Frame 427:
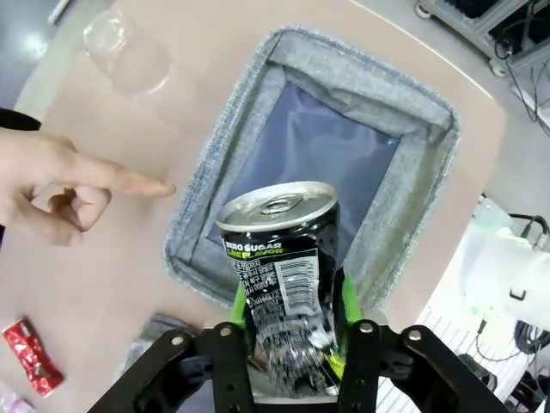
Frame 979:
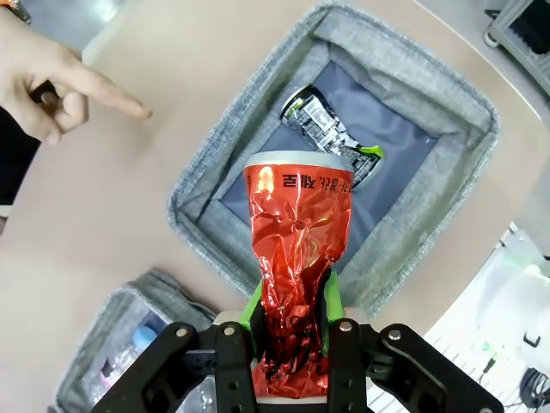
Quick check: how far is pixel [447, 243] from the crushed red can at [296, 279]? Approximately 285 millimeters.
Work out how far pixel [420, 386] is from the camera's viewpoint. Approximately 84 millimeters.
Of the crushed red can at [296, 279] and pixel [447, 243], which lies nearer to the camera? The crushed red can at [296, 279].
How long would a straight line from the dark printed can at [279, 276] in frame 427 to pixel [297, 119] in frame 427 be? Approximately 278 millimeters.
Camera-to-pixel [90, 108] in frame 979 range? Approximately 381 millimeters.
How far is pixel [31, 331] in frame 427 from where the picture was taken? Approximately 349 millimeters.
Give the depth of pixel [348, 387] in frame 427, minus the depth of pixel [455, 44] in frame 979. -242 millimeters.
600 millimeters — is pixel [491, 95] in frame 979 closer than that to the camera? Yes.
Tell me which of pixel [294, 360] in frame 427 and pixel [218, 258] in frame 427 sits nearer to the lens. Pixel [294, 360] in frame 427.
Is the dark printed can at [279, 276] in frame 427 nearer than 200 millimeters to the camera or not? Yes.
